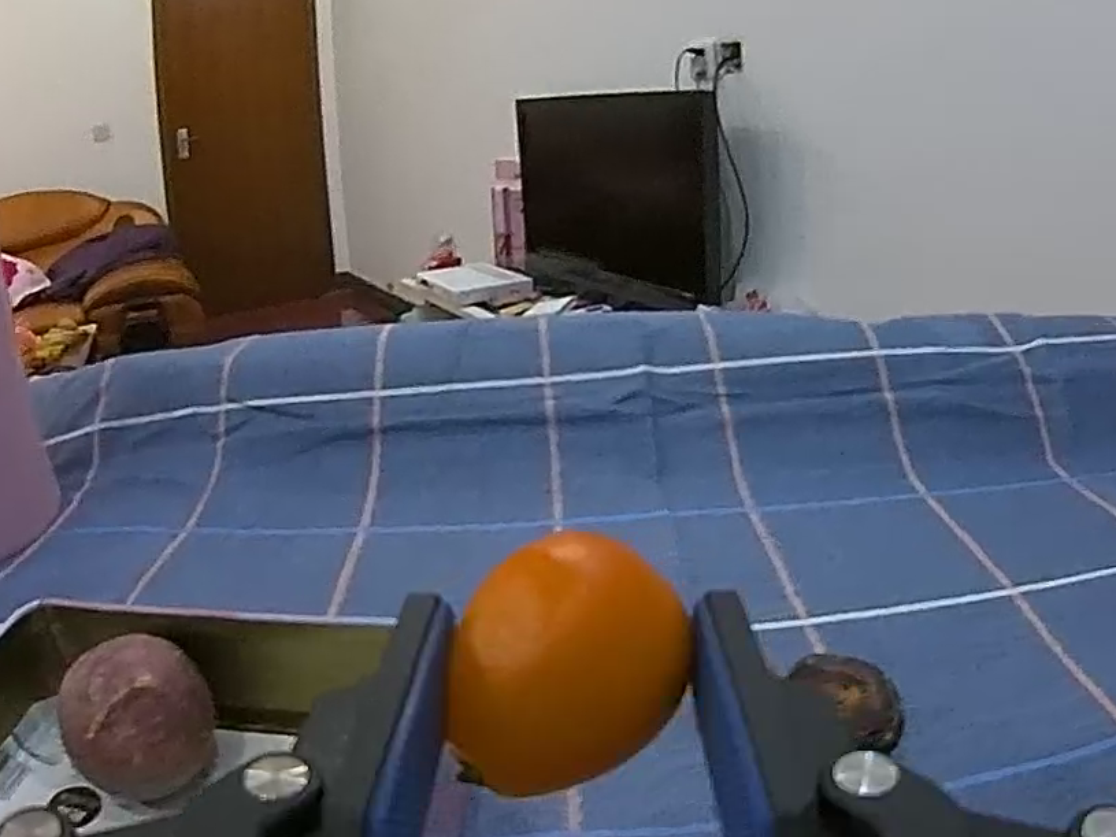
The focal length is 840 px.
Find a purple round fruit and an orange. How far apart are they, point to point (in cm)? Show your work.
Purple round fruit: at (133, 708), depth ~ 19.1 cm
Orange: at (575, 645), depth ~ 10.6 cm
Gap in the image plane ~ 12.7 cm
Depth gap = 19.1 - 10.6 = 8.5 cm
Distance = sqrt(gap in the image plane**2 + depth gap**2) = sqrt(12.7**2 + 8.5**2) = 15.3 cm
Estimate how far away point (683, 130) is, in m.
1.611
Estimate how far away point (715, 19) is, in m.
1.644
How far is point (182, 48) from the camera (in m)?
3.607
